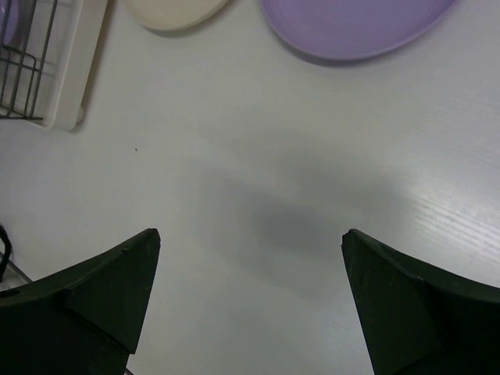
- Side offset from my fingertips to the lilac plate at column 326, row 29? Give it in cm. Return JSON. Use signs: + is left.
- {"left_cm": -7.4}
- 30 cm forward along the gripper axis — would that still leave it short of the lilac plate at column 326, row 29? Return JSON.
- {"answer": false}
